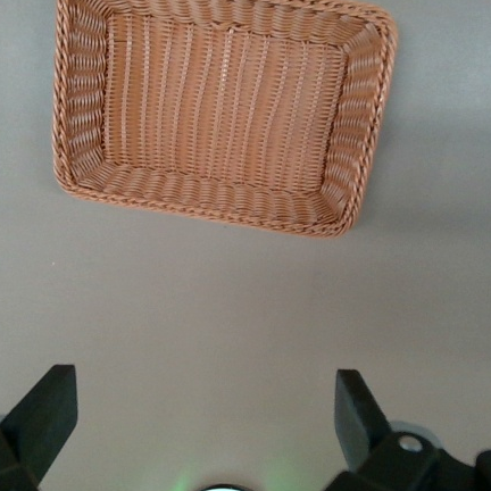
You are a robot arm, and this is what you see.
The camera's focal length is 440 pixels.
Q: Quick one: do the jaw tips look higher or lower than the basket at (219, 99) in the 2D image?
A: lower
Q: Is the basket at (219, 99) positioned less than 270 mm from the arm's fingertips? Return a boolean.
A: false
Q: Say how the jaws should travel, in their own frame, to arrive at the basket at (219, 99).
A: 7 mm to the left / 180 mm up / 370 mm forward
